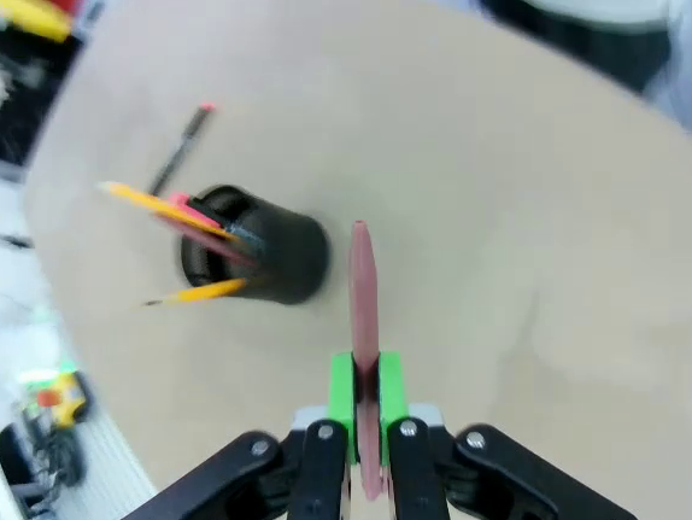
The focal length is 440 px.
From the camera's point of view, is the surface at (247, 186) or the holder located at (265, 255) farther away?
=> The surface at (247, 186) is further.
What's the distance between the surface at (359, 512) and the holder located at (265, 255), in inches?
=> Somewhere around 9 in.
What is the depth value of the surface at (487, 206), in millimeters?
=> Depth: 321 mm.
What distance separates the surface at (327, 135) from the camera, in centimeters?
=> Close to 39 cm.
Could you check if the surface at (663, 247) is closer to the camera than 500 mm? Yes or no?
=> yes
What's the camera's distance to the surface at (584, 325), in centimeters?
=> That's 28 cm.
